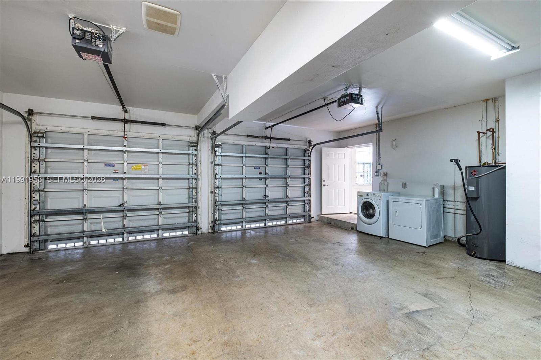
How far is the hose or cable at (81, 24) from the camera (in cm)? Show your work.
Edges: (69, 29), (105, 32)
True size: about 33.3 cm
Size in pixels = sqrt((105 - 69)^2 + (32 - 29)^2) = 36 px
Focal length: about 230 px
Distance = focal length * true size / size in pixels = 230 * 33.3 / 36 = 212.7 cm
